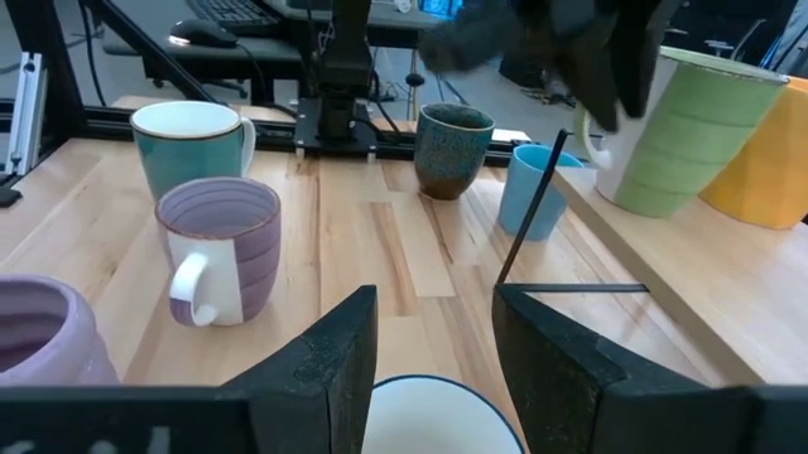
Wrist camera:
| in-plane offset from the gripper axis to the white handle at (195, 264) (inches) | 5.8 left, 2.4 down |
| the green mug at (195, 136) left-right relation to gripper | left |
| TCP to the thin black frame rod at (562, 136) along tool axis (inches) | 9.7 |
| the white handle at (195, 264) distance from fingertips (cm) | 22.1 |
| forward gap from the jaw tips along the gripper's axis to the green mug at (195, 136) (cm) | 26.5 |
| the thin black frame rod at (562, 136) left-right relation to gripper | right |
